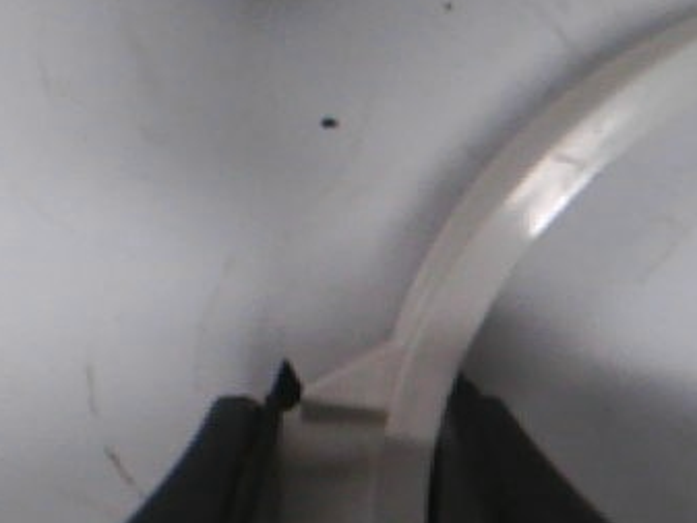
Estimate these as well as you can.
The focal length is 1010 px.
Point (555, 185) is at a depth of 4.6 inches.
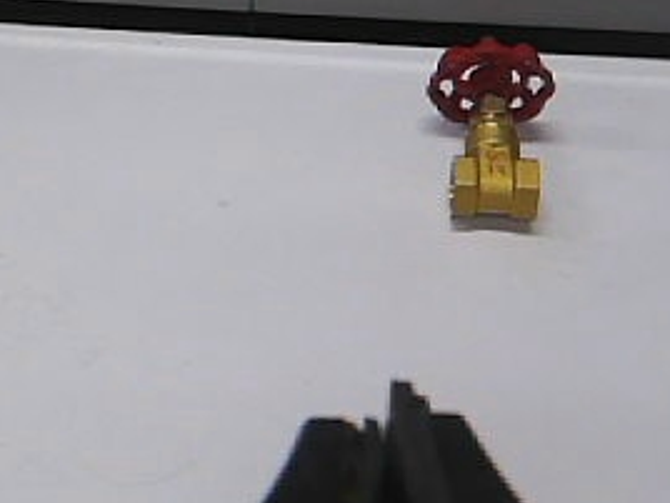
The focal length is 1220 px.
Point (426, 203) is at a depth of 19.3 inches.
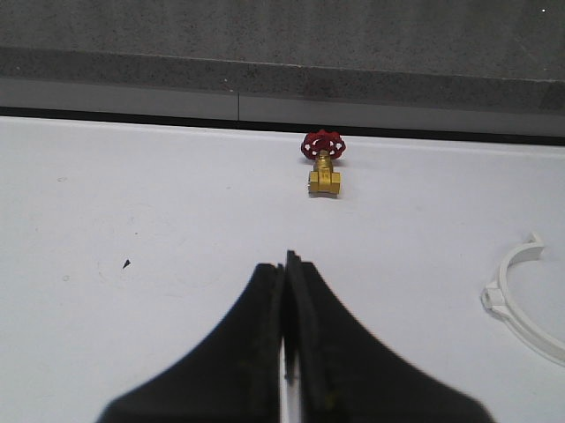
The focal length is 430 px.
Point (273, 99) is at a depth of 21.4 inches.
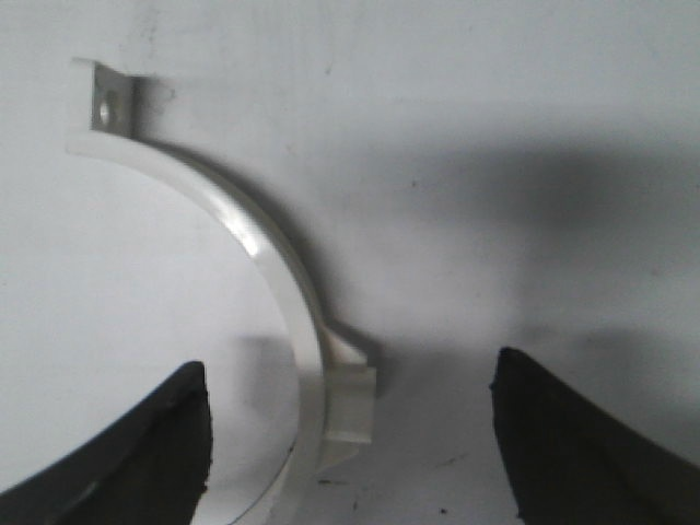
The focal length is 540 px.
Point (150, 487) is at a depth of 3.3 inches.
